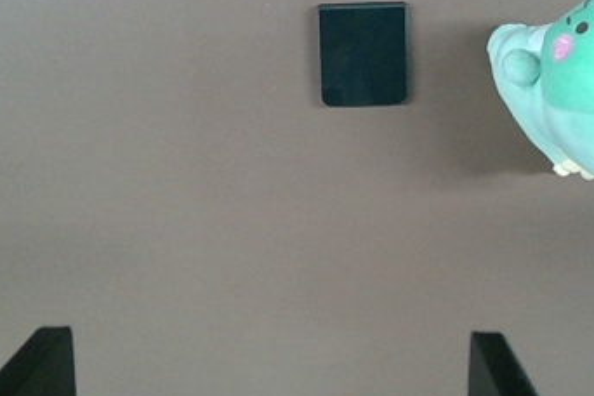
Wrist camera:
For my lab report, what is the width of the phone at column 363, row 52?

Just about 7.4 centimeters.

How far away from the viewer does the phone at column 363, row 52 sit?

55.5 centimeters from the camera.

